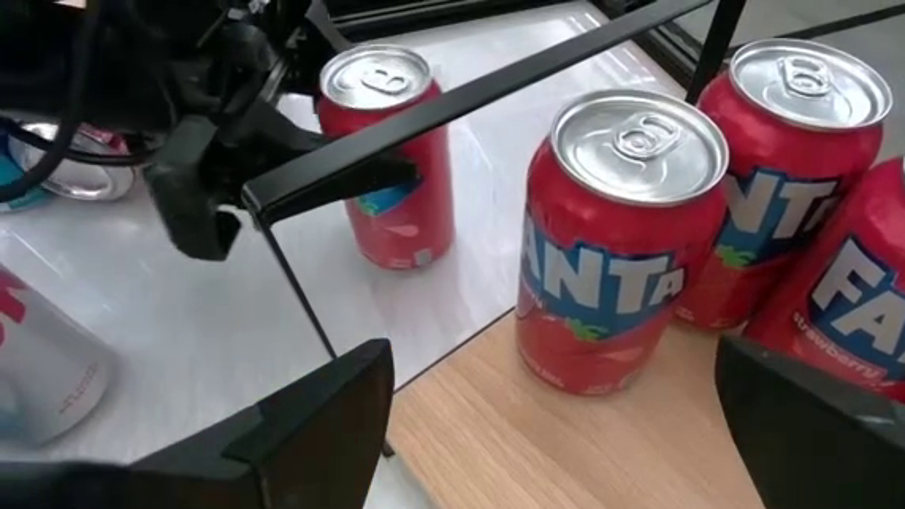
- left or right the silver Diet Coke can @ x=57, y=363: left
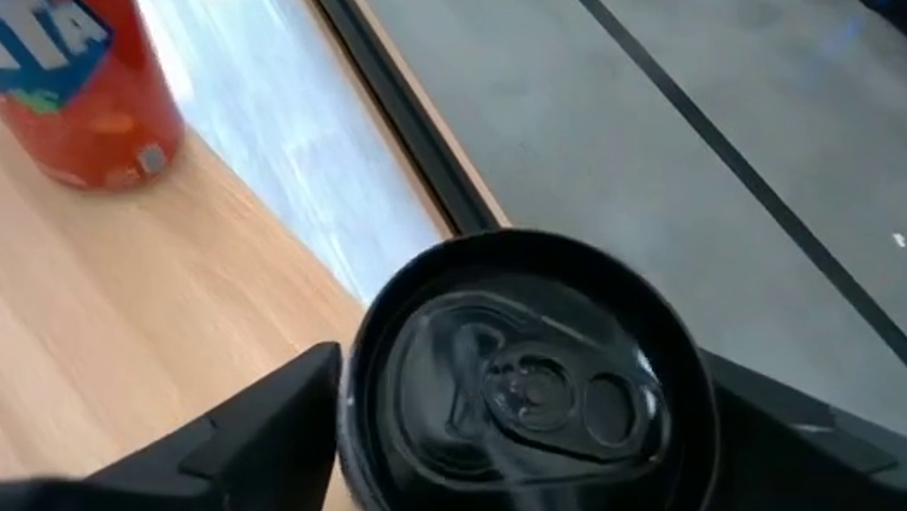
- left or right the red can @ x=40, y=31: left
